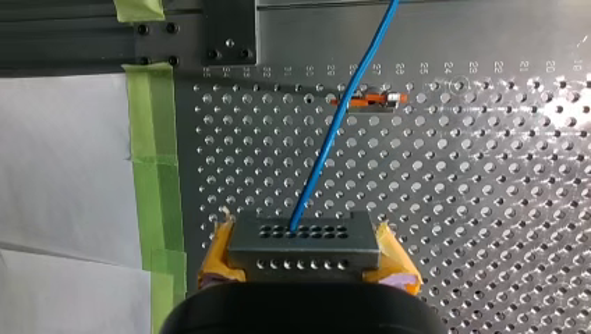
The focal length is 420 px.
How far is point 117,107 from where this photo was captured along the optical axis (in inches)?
16.81

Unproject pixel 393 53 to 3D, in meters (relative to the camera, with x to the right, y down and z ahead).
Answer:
(0.084, -0.109, 0.366)

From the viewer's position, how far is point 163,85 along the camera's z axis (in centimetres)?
41.2

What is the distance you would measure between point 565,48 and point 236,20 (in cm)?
27.8

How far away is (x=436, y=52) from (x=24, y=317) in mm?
557

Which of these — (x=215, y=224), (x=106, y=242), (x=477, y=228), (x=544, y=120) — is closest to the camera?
(x=544, y=120)

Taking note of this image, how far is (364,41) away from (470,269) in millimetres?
229

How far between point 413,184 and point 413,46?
12.1 cm

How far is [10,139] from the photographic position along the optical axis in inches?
18.19

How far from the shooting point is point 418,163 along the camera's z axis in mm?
382

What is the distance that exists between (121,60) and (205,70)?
9.1 centimetres

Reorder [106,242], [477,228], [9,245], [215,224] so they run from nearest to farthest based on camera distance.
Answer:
[477,228], [215,224], [106,242], [9,245]

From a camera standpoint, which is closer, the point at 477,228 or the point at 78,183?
the point at 477,228

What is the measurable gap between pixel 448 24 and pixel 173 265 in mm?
354

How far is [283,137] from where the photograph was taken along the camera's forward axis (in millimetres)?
399

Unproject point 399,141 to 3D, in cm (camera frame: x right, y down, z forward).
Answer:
(9.3, -3.4, 38.1)

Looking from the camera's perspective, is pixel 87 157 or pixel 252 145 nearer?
pixel 252 145

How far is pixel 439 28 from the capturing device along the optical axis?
13.98 inches

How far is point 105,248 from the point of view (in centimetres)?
46.3

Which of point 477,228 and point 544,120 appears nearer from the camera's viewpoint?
point 544,120

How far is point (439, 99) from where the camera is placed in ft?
1.201

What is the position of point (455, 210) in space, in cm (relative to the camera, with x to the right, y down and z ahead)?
(14.3, 2.9, 38.2)

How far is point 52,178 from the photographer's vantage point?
1.511 feet
